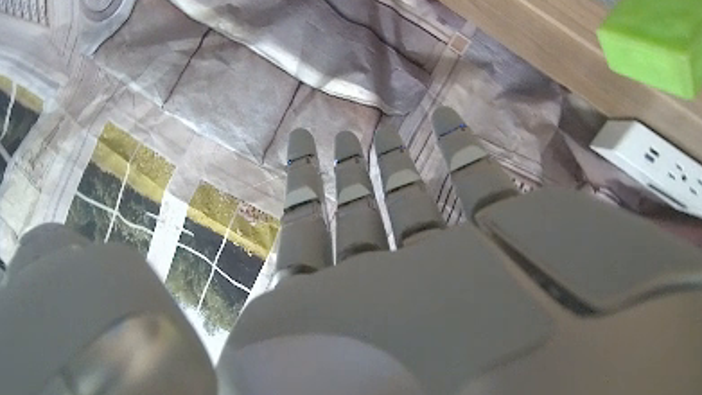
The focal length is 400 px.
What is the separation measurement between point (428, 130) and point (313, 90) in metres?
0.195

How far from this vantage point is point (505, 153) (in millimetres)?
608

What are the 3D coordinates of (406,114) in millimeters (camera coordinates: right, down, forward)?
(85, -122, 623)

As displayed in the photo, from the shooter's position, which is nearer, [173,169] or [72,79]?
[173,169]

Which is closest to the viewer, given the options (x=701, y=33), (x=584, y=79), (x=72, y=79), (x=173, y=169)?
(x=701, y=33)

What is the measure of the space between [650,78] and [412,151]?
357mm

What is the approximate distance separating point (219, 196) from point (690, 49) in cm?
56.9

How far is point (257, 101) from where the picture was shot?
631 mm

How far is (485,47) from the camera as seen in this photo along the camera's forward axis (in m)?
0.619

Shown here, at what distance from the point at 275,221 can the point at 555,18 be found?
453mm

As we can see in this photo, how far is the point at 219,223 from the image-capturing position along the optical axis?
630mm

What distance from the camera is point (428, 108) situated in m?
0.621

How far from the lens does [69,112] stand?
666mm

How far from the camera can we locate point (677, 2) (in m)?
0.246

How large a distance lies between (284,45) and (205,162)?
213 mm

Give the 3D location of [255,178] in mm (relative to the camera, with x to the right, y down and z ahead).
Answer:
(-159, -30, 647)

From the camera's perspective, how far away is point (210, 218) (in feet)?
2.062

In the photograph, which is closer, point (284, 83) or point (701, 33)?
point (701, 33)

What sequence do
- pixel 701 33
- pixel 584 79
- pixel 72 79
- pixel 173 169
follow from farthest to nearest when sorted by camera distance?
pixel 72 79
pixel 173 169
pixel 584 79
pixel 701 33

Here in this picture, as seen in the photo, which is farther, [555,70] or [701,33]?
[555,70]

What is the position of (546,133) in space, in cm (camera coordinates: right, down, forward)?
(27.7, -8.6, 58.8)

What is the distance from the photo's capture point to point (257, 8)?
62.0 cm

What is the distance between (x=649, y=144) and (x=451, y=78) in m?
0.261
